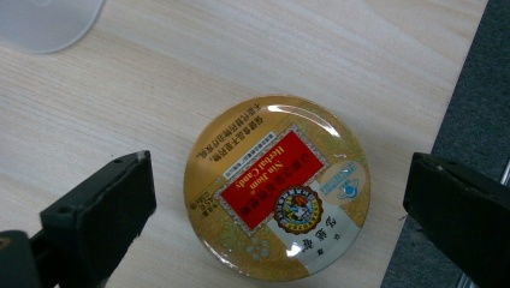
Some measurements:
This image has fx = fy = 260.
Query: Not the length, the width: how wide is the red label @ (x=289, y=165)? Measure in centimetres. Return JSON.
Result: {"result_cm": 1.4}
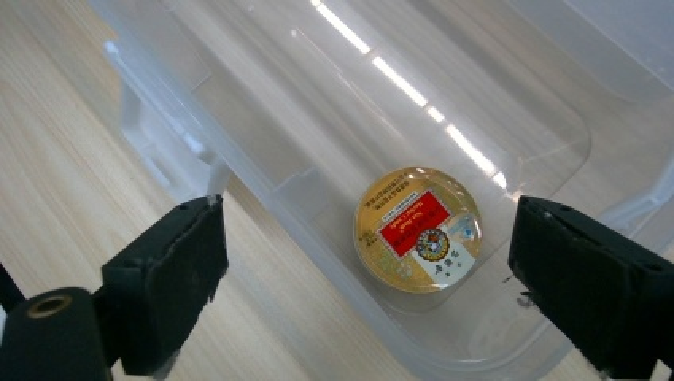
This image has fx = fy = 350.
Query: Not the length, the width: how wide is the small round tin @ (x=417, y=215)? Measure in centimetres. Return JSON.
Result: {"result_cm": 6.8}
